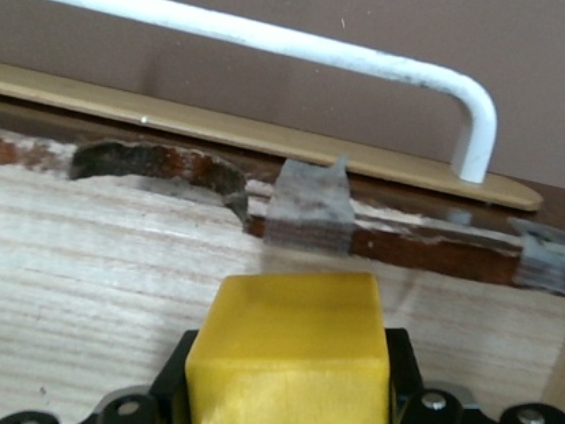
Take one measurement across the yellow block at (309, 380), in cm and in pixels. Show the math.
Physical span ≈ 4.9 cm
Endpoints: (188, 380), (387, 380)
Apparent span = 387 - 188 = 199 px
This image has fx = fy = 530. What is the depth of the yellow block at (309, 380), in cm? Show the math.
Depth = focal length × physical span / apparent span = 530 × 4.9 / 199 = 13.1 cm
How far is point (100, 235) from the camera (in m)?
0.19
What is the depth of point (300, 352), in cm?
13.3
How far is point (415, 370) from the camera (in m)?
0.13
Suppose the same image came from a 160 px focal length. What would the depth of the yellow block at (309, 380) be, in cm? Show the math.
Depth = focal length × physical span / apparent span = 160 × 4.9 / 199 = 3.9 cm
